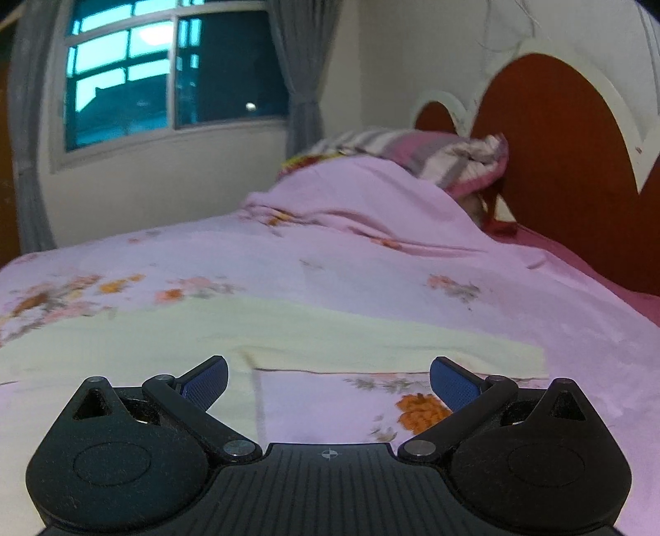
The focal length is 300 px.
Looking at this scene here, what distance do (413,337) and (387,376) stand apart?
0.084m

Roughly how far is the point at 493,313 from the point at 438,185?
374mm

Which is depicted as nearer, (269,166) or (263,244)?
(263,244)

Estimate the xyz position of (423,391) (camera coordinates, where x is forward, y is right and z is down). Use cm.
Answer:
(28.3, 9.6, 10.7)

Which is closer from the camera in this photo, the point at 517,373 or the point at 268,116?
the point at 517,373

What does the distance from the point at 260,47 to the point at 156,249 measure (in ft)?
5.135

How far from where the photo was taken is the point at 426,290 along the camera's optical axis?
0.488 m

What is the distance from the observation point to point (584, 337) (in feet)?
1.105

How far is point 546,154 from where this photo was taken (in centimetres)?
62.9

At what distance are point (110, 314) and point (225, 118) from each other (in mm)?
1575

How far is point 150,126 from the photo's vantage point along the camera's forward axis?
1430 mm

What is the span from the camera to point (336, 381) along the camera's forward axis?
300mm

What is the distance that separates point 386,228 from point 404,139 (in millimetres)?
297

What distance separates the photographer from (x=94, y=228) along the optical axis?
1.426 meters

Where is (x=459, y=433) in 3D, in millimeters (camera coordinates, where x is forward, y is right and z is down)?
(61, 31, 35)

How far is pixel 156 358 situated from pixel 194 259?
1.184 ft

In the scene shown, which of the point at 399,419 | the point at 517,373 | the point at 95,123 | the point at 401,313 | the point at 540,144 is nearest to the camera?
the point at 399,419

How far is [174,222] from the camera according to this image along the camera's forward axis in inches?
63.72

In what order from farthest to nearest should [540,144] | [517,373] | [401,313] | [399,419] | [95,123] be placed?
[95,123]
[540,144]
[401,313]
[517,373]
[399,419]

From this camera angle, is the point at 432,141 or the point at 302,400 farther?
the point at 432,141

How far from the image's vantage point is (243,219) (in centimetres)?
97.9

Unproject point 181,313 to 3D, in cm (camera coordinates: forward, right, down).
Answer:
(42.2, -21.9, 4.3)

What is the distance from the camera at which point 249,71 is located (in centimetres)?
149.8
